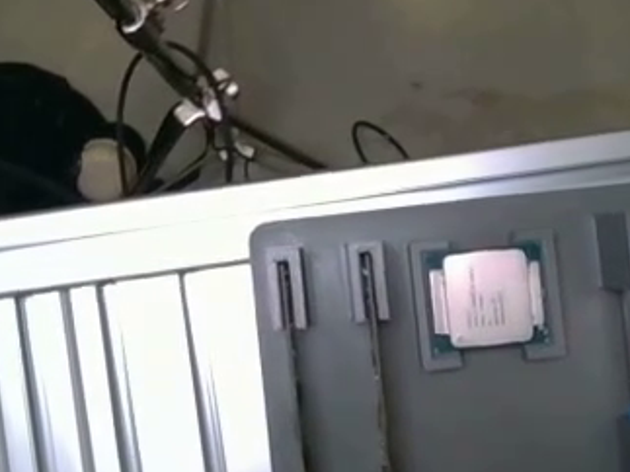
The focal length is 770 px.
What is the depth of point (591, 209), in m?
0.36
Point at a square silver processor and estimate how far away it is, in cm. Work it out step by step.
Position in the image: (484, 289)
Edges: (433, 303), (542, 293)
Size in pixels = √((542 - 433)² + (303 - 293)²) = 109 px
Actual size ≈ 4.9 cm
Distance from the camera = focal length × actual size / size in pixels = 770 × 4.9 / 109 = 34.6 cm
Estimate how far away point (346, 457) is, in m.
0.35
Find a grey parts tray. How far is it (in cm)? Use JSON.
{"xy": [398, 424], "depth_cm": 35.1}
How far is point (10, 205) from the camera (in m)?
0.97
